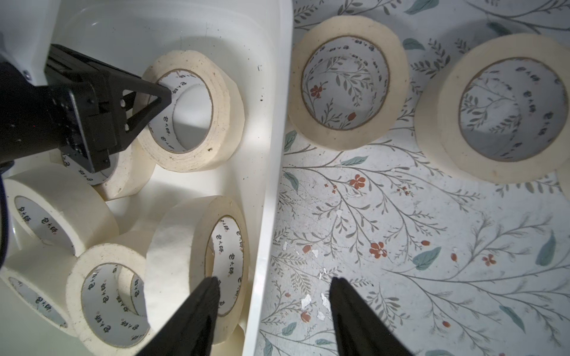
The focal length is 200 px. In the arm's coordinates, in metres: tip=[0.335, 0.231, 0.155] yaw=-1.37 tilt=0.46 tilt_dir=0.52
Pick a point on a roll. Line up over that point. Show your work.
Roll: pixel (202, 226)
Going straight down, the gripper lands at: (296, 216)
Gap right in the image ≈ -0.067 m
Gap up in the image ≈ 0.011 m, after correcting for the viewing angle (in raw pixels, the point is below the landing spot)
Image right, in the arm's axes = (cos(yaw), sin(yaw)) = (cos(-1.37), sin(-1.37)) = (0.199, -0.980)
Image up, in the arm's axes = (-sin(yaw), cos(yaw)) = (0.980, 0.199)
Move = gap right × image right + gap up × image up = -0.067 × (0.199, -0.980) + 0.011 × (0.980, 0.199) = (-0.003, 0.068) m
Target = tip + move = (0.335, 0.231) + (-0.003, 0.068) = (0.332, 0.299) m
Length of the move = √((-0.003)² + 0.068²) = 0.068 m
Lined up to begin with (within 0.02 m)? 0.068 ≥ 0.02, so no
